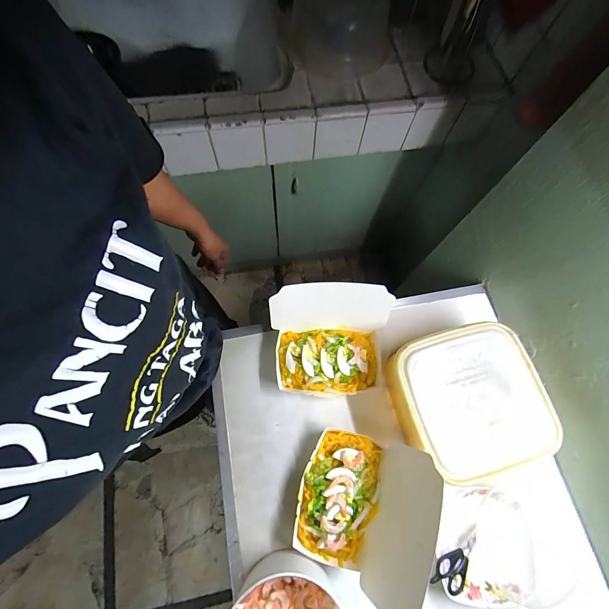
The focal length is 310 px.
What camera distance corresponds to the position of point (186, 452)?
113.4cm

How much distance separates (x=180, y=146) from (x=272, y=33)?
41.1 cm

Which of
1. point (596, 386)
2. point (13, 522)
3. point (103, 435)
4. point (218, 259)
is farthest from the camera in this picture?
point (218, 259)

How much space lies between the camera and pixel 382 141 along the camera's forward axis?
0.737 m

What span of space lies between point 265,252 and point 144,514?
106.7 cm

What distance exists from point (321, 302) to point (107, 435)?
344 mm

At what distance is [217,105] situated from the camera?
2.158ft

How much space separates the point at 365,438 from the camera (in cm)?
50.7

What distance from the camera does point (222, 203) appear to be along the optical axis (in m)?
1.064

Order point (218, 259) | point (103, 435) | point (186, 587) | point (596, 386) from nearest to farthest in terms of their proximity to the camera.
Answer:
1. point (103, 435)
2. point (596, 386)
3. point (218, 259)
4. point (186, 587)

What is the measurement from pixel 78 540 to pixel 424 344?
1337 mm

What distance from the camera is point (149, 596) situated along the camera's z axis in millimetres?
1006

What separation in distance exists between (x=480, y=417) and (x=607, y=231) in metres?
0.297

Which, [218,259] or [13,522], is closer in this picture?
[13,522]

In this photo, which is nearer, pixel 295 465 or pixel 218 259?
pixel 295 465

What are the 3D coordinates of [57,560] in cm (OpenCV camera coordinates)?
(-82.2, 85.3, 102.9)

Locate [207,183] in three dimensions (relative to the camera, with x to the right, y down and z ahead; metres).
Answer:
(-0.307, -0.384, 0.978)

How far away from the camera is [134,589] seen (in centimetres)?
101.4

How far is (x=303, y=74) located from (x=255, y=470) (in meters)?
0.802

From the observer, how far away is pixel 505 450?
443 millimetres

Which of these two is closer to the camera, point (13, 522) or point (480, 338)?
point (13, 522)

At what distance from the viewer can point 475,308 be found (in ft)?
2.028

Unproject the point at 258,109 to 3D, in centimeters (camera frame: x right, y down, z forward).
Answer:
(-9.7, -41.0, 65.1)
